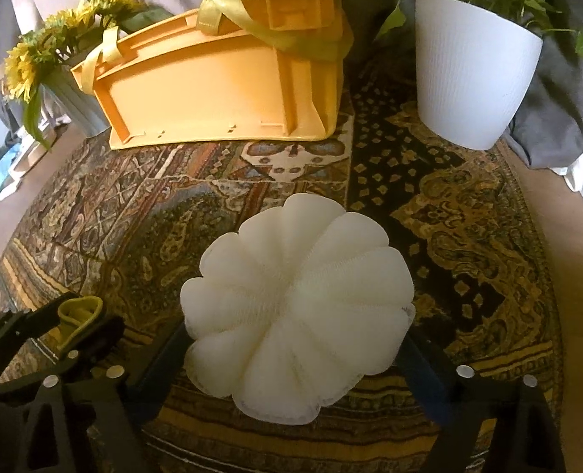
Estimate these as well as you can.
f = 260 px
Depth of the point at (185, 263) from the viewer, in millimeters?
The point at (185, 263) sits about 174 mm away.
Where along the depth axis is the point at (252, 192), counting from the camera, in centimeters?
20.7 cm.
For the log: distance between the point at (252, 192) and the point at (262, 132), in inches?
Close to 2.7 in.
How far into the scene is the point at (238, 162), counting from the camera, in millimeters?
233 mm.
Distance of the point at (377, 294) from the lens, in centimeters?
About 8.7 cm.
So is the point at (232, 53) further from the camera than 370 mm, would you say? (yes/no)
No
